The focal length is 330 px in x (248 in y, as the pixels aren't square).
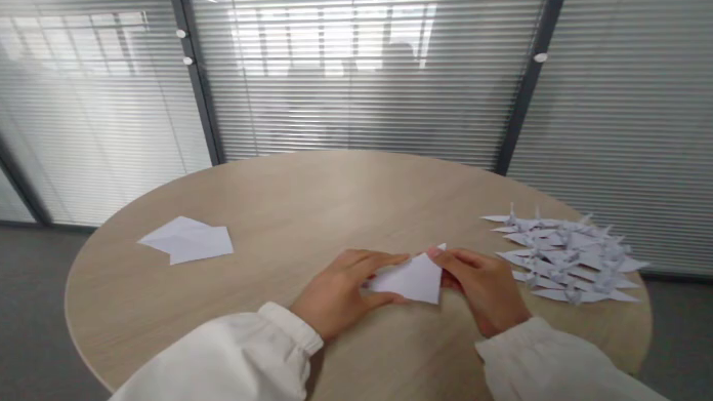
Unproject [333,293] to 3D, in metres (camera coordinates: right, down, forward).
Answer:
(-0.023, 0.112, 0.311)

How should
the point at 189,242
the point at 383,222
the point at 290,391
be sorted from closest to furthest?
the point at 290,391
the point at 189,242
the point at 383,222

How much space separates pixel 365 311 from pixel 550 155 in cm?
116.0

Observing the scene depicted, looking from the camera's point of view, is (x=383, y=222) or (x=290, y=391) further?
(x=383, y=222)

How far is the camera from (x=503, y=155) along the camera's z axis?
119.9 cm

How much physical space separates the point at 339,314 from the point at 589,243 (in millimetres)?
427

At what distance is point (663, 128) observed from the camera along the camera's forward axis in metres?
1.184

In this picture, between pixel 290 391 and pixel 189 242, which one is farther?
pixel 189 242

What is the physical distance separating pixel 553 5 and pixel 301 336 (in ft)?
3.925

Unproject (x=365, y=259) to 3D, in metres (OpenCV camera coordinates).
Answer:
(0.007, 0.078, 0.343)

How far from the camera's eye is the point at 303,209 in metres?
0.609

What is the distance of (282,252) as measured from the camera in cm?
49.5

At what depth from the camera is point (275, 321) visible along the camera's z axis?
0.297 m

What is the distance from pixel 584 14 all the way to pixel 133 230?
130.3 centimetres

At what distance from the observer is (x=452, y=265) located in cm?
36.1

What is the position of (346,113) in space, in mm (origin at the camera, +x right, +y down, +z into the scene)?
(-86, -884, 2418)

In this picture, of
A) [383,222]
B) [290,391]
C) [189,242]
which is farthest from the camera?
[383,222]

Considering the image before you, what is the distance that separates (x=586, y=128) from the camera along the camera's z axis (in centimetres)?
115.8

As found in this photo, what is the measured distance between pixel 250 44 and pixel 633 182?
27.502 feet

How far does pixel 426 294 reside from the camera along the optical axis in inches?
14.30

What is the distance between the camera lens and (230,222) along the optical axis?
0.558 meters

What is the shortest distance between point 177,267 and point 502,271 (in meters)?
0.414
